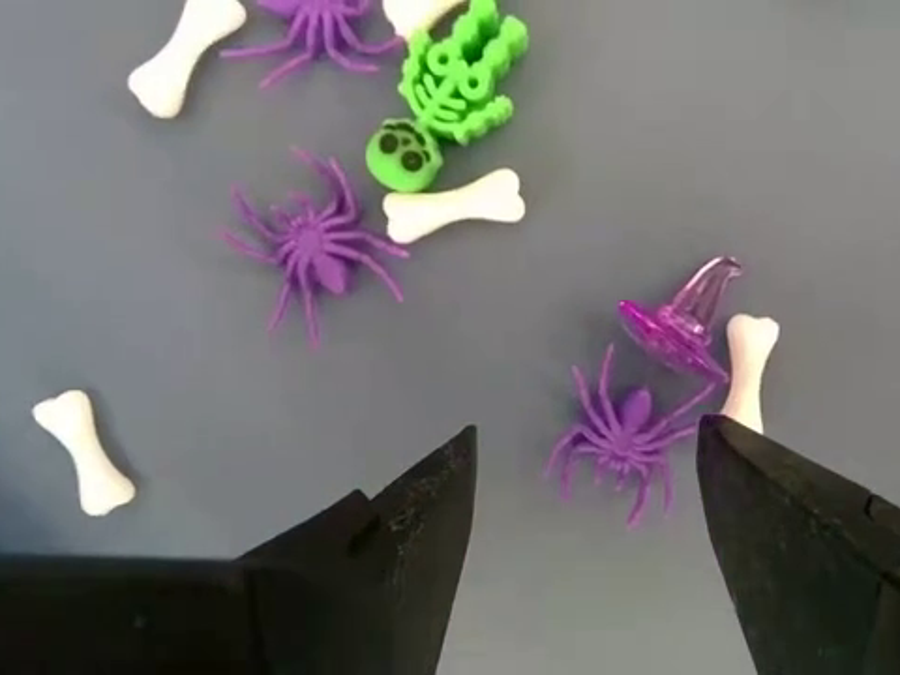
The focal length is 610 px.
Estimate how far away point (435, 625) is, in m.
0.075
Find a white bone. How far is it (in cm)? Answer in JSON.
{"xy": [62, 413], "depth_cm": 11.6}
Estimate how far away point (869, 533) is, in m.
0.065
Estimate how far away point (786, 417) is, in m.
0.116
